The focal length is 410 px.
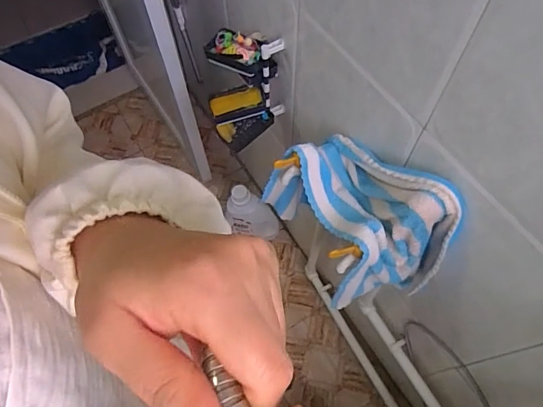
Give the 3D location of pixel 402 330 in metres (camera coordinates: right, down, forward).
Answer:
(0.295, 0.286, 0.945)

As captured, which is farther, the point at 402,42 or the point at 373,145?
the point at 373,145

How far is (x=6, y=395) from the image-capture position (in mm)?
182

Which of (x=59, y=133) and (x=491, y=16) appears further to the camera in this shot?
(x=491, y=16)

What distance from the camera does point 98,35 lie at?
172.8 cm

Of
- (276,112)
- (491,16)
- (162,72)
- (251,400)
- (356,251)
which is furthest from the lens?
(162,72)

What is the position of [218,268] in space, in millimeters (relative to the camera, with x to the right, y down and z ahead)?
(-19, 23, 144)

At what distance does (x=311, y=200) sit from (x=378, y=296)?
0.426m

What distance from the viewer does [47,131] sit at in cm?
32.0

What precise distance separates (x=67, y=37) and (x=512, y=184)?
182.1cm

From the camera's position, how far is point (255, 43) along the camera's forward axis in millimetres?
793

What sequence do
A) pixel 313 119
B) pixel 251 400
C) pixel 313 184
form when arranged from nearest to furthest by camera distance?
1. pixel 251 400
2. pixel 313 184
3. pixel 313 119

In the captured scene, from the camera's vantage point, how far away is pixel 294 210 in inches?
32.65

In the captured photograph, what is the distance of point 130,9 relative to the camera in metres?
1.490

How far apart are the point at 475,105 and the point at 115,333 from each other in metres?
0.456

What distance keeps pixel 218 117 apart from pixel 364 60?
0.373 metres

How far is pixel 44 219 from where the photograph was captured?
20.4 centimetres

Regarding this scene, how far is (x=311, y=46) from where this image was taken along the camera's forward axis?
27.90 inches

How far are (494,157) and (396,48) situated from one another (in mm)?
178

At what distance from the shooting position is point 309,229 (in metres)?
1.342

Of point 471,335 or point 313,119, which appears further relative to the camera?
point 313,119

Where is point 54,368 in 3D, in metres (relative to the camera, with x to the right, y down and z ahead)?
(-0.110, 0.083, 0.204)
